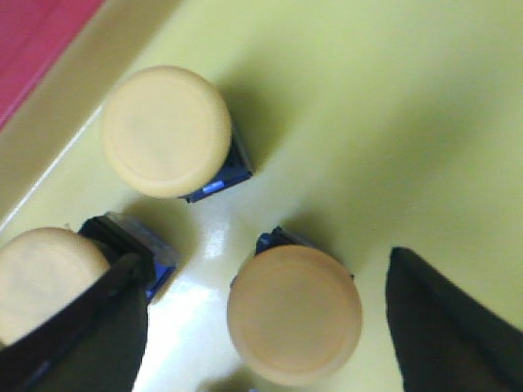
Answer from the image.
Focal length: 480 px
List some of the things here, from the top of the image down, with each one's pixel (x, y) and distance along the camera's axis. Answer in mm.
1. round beige button: [167, 131]; 137 mm
2. round beige button: [295, 316]; 136 mm

